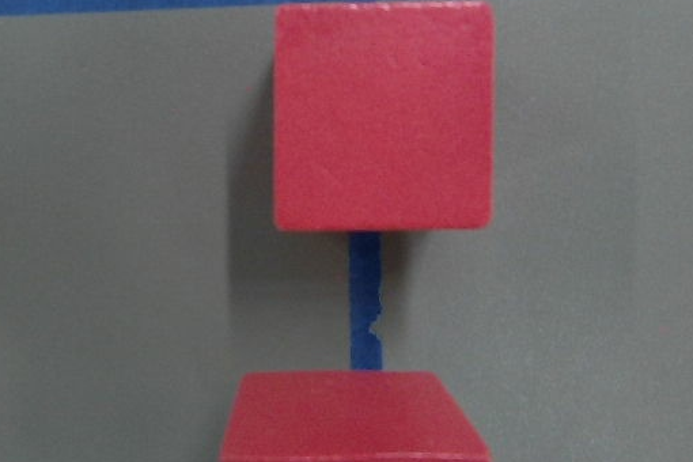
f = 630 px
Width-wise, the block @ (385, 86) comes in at 5 centimetres.
